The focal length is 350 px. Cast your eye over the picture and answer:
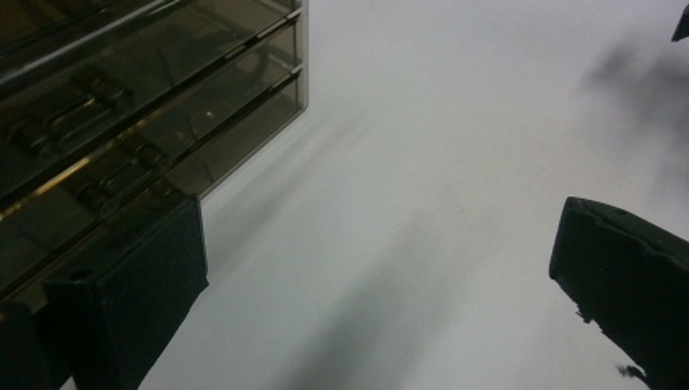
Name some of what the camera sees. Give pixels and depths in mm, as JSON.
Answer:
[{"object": "box", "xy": [122, 104], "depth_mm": 114}]

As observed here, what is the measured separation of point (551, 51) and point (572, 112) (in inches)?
2.79

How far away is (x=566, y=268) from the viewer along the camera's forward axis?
0.275 ft

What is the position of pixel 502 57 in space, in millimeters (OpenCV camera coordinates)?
(129, -113, 286)

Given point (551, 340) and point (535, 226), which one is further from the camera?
point (535, 226)

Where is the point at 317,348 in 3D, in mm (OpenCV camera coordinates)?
(-12, 70, 162)

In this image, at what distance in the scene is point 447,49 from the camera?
0.285m

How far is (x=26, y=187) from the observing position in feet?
0.371

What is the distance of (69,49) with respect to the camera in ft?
0.331

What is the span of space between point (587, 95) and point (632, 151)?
2.21 inches

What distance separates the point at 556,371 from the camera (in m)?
0.167

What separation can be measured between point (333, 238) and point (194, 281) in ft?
0.362

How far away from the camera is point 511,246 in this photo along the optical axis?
0.652 ft

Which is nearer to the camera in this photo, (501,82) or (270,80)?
(270,80)

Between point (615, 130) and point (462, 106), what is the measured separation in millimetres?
114

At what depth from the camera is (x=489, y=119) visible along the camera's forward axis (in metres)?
0.248

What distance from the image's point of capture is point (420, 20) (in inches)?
11.89
